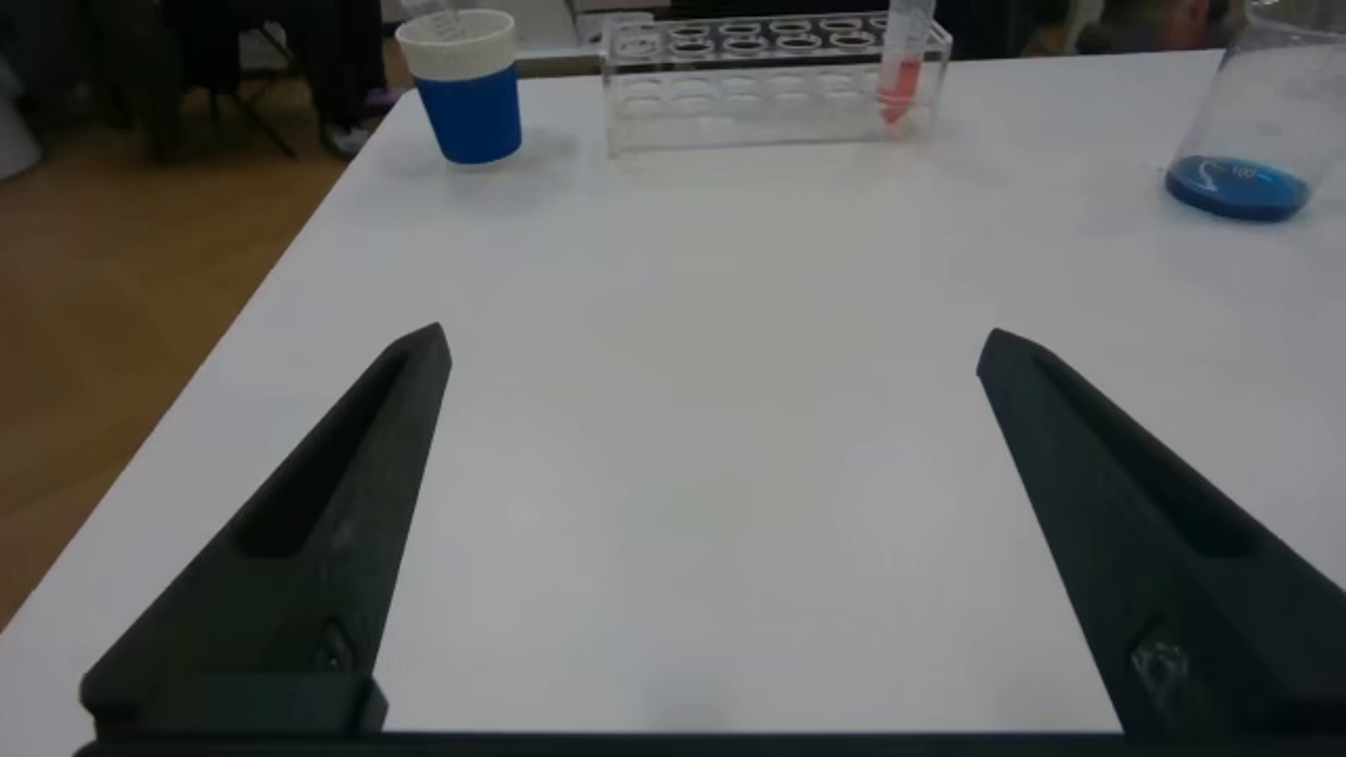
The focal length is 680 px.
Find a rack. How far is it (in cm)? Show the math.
Position in the image: (770, 80)
Edges: (607, 88), (941, 76)
Size in the image = √((941 - 607)² + (88 - 76)²) = 334 px
Real size ≈ 23.6 cm
Depth = focal length · real size / size in the image = 680 · 23.6 / 334 = 48.0 cm
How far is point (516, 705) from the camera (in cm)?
21.7
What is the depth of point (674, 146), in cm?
50.3
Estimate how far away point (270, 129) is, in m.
2.151
